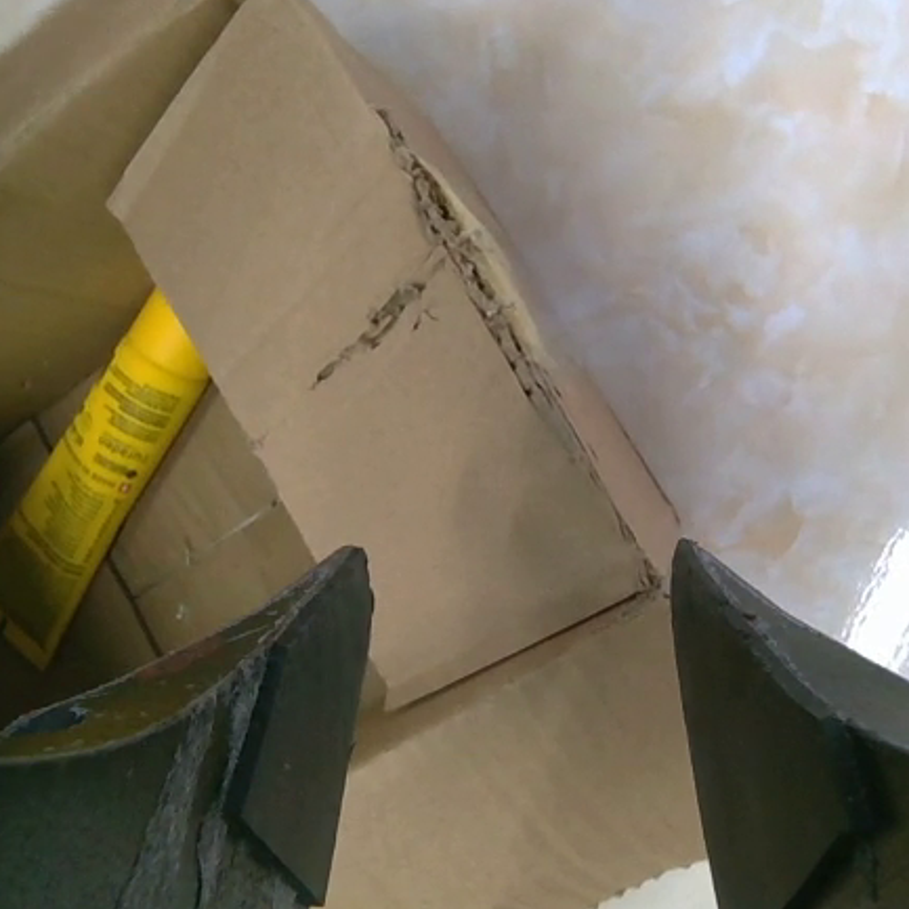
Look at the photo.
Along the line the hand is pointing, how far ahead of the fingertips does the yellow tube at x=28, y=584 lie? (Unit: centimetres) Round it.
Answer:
7 cm
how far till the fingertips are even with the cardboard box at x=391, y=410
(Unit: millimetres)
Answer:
47 mm
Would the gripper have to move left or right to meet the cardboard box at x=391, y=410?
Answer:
left
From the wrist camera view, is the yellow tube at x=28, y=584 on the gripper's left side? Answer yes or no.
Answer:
yes
